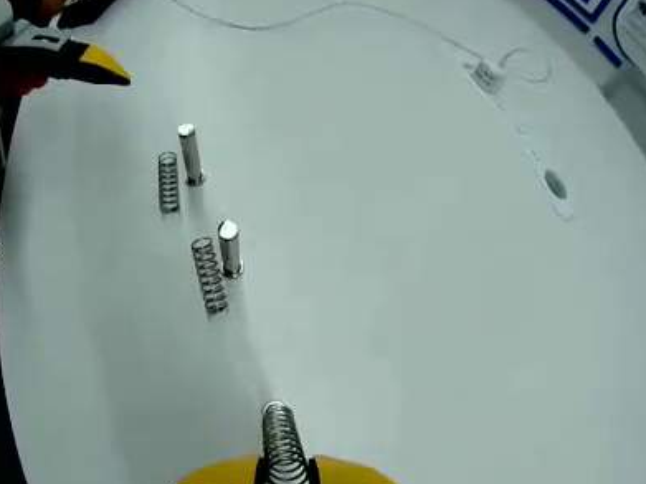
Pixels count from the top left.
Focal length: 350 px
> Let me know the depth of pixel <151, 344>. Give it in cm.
20.2 cm
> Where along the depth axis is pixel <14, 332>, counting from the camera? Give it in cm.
17.9 cm
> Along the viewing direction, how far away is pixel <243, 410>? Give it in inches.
7.7 in
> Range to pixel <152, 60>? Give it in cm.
32.7 cm
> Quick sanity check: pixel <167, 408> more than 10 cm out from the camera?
Yes
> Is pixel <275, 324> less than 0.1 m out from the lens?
No
